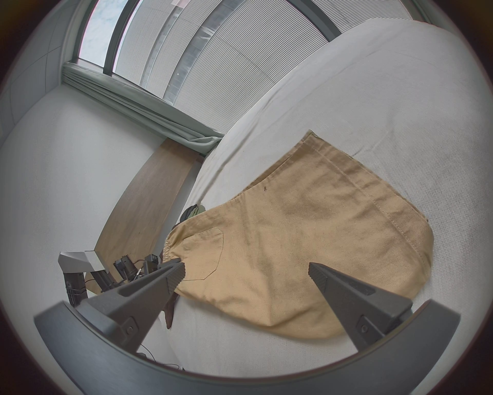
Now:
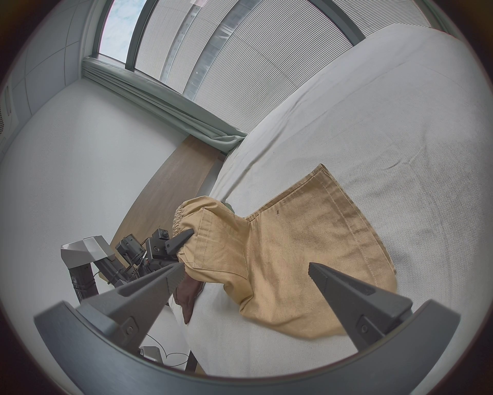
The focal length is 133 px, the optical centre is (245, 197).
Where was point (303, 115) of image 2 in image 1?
[273, 113]
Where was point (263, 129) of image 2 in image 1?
[238, 130]
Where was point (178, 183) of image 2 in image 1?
[156, 188]
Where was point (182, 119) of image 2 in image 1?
[160, 123]
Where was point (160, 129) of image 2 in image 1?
[137, 134]
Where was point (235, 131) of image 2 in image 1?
[213, 132]
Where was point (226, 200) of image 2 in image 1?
[202, 203]
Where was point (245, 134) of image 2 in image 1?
[222, 135]
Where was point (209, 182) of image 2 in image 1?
[189, 185]
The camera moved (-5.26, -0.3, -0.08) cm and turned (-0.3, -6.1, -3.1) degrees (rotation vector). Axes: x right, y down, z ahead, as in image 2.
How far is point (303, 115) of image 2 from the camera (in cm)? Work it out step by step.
Same point in image 1: (273, 113)
Lens distortion: too large to triangulate
Depth by eye ≈ 45.8 cm
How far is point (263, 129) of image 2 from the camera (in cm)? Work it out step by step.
Same point in image 1: (238, 130)
Lens distortion: too large to triangulate
Depth by eye ≈ 82.8 cm
